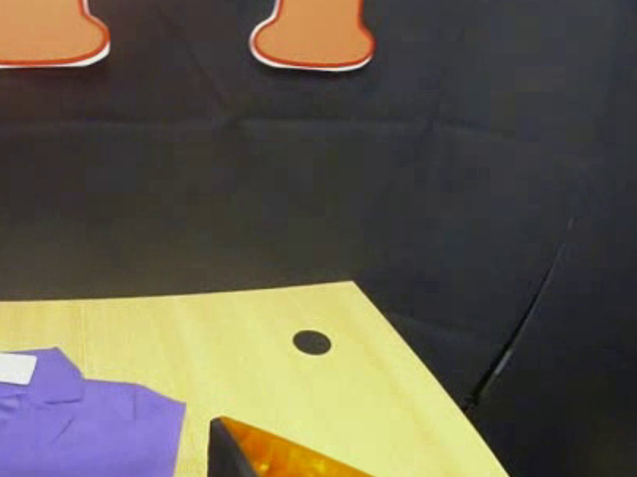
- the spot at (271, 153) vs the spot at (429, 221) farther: the spot at (429, 221)
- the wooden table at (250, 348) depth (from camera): 65.3 centimeters
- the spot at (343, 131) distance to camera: 63.6 centimeters
